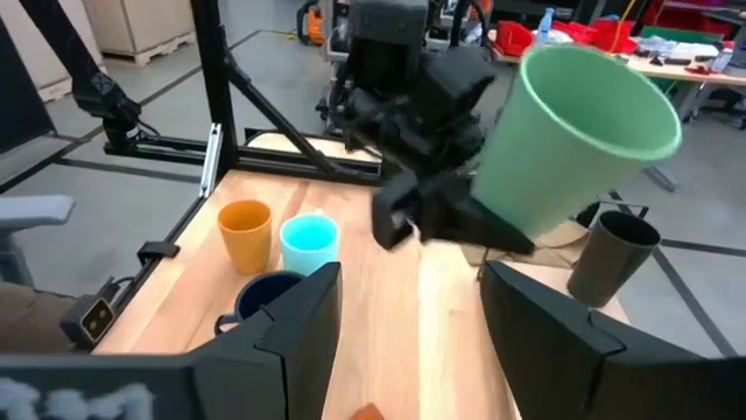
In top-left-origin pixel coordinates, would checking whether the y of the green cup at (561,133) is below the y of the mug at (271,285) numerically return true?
yes

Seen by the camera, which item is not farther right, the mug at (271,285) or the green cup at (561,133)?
the mug

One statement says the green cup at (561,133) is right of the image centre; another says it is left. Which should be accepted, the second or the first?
the first

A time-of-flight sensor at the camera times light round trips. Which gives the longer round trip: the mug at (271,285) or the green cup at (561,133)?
the mug

